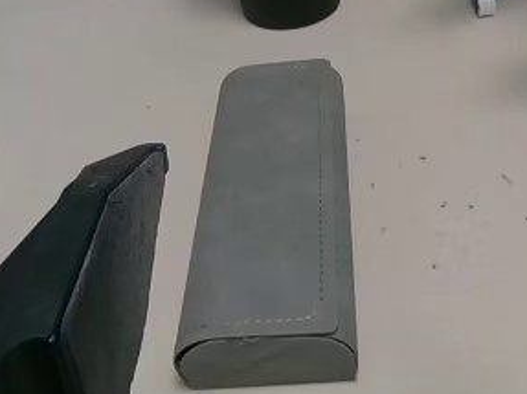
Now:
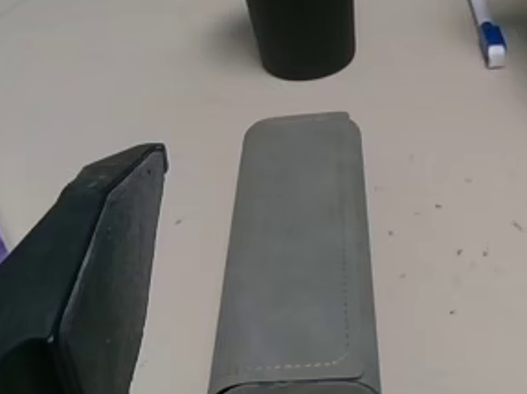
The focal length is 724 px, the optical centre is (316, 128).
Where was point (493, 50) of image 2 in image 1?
out of view
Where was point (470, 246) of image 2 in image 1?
[455, 199]
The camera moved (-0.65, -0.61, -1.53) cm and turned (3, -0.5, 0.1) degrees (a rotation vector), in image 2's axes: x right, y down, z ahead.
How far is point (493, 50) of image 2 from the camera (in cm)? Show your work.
In image 1: out of view, so can't triangulate
Depth by eye ≈ 41.3 cm
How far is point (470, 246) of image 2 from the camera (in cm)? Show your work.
In image 1: (455, 199)
Lens distortion: small
Corrected for the turn = (455, 199) rotated by (-3, 0.5, -0.1) degrees = (463, 237)
Parallax in y = 237 − 246 = -9 px, too small to triangulate
Depth by eye ≈ 30.7 cm
